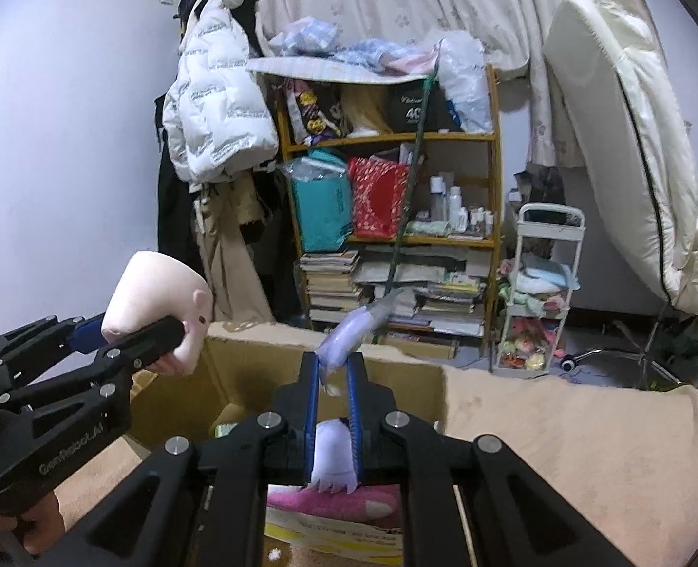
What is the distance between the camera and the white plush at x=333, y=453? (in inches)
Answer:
approximately 6.8 inches
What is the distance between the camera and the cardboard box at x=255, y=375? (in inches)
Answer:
approximately 11.4 inches
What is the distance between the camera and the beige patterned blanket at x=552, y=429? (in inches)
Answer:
approximately 10.3 inches
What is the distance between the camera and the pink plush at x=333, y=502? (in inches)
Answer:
approximately 5.9 inches
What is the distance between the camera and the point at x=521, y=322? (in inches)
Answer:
approximately 38.1 inches
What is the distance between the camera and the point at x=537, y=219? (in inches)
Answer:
approximately 25.2 inches
